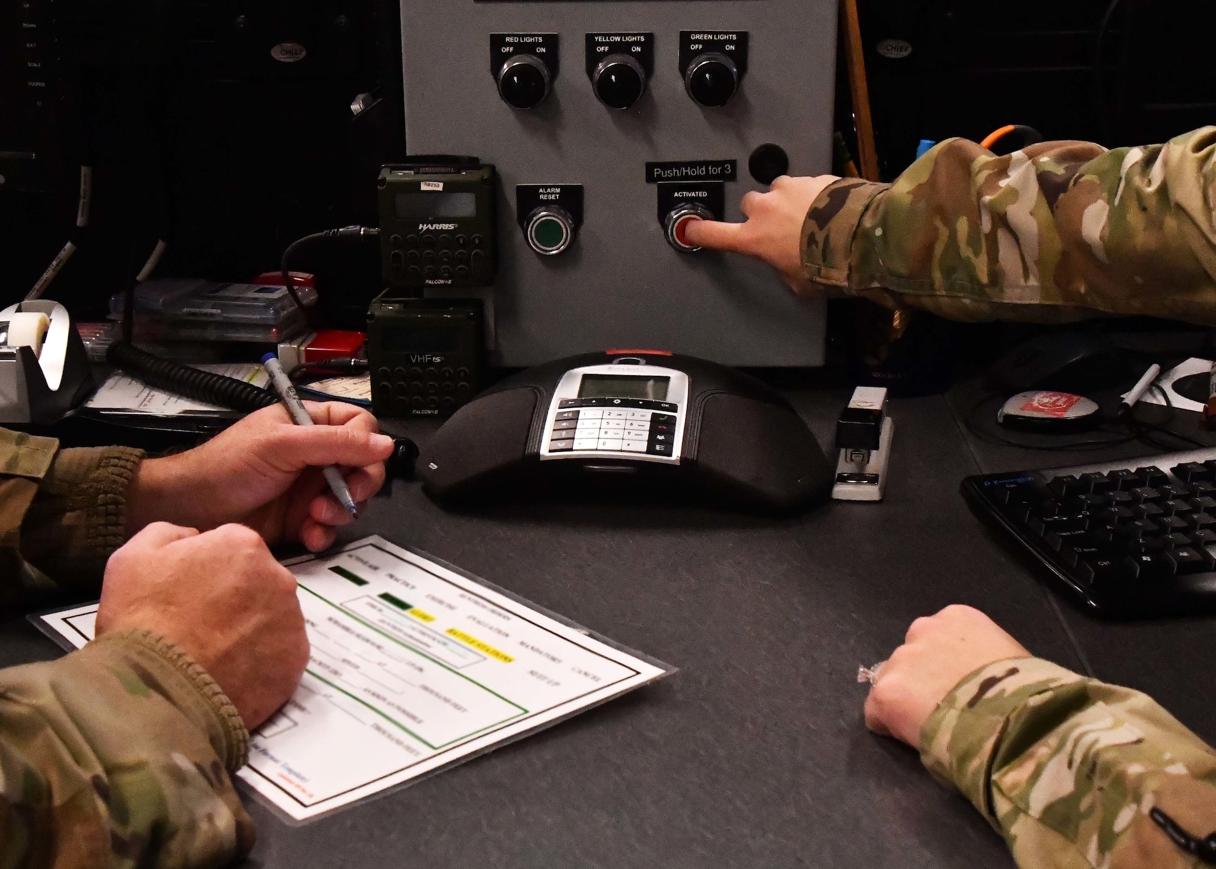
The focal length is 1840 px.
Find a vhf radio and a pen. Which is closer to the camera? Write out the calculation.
Vhf radio: at (438, 223), depth ≈ 146.6 cm
Pen: at (306, 421), depth ≈ 126.9 cm
Depths: 126.9 < 146.6
Closer: pen
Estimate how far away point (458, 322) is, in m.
1.48
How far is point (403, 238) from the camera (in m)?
1.47
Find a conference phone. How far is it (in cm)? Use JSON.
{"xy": [627, 435], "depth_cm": 131.5}
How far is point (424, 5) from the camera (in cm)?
145.5
